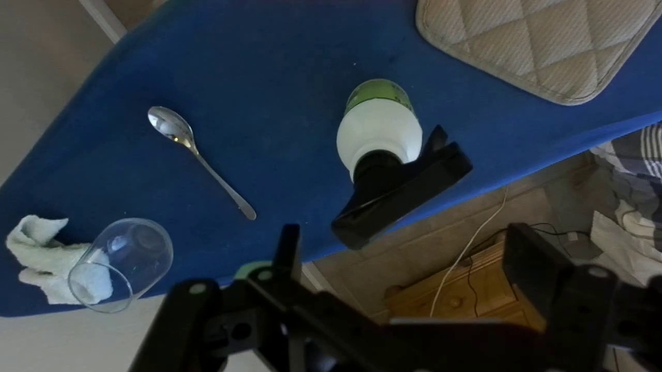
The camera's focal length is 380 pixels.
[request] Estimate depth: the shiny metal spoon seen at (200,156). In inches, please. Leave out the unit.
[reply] 17.6
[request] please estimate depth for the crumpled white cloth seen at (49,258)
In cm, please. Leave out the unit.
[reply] 49.2
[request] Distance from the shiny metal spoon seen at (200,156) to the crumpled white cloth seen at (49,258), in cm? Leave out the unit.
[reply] 25.1
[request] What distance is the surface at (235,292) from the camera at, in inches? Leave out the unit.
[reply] 4.5
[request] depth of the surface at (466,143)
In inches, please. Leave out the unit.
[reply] 16.5
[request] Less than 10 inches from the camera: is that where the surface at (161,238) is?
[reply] no
